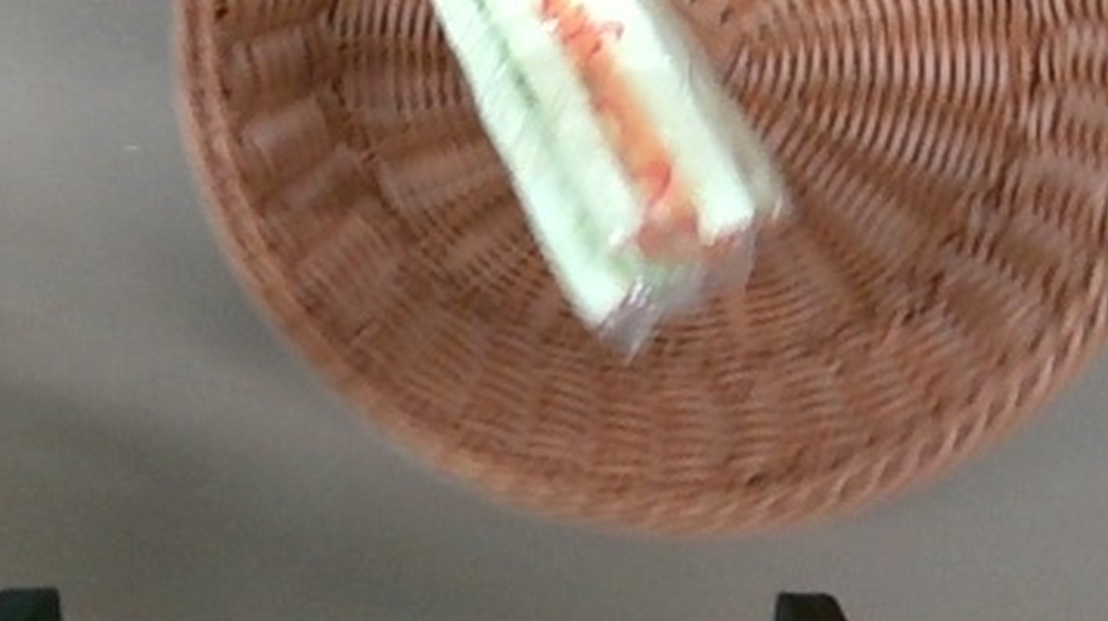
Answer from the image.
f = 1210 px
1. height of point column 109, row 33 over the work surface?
0.000 m
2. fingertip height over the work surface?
0.255 m
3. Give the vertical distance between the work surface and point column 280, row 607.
0.000 m
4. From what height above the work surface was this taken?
0.391 m
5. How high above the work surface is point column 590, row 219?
0.123 m
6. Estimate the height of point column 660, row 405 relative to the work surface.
0.024 m
